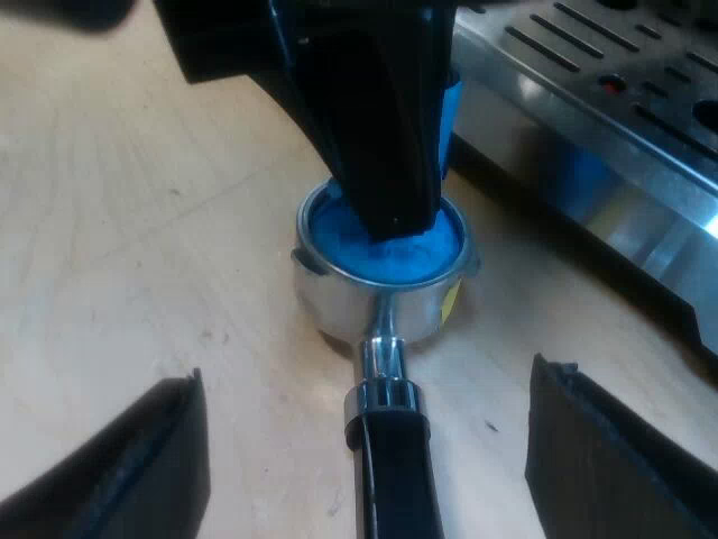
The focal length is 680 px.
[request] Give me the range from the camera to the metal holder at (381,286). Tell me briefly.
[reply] 21.2 cm.
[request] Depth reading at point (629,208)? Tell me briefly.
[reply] Looks like 24.3 cm.
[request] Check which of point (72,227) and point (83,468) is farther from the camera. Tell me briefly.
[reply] Point (72,227).
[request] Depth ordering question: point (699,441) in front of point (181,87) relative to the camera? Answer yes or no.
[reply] Yes
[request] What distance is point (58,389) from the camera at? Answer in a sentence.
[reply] I'd estimate 22.9 cm.
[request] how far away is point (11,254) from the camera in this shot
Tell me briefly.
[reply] 26.2 cm, roughly.
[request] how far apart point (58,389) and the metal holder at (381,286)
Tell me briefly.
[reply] roughly 11.4 cm
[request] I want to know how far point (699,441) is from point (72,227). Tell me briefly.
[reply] approx 24.5 cm
